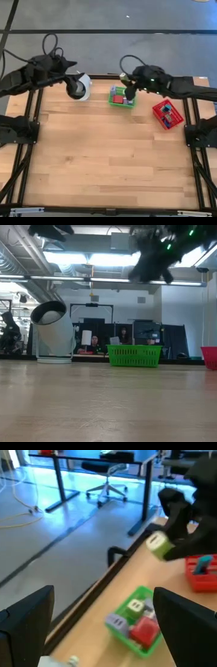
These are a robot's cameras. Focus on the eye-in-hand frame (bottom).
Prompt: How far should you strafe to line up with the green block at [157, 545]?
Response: 9.8 centimetres right to line up with the green block at [157, 545].

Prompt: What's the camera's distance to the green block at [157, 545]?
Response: Estimated at 29.3 centimetres.

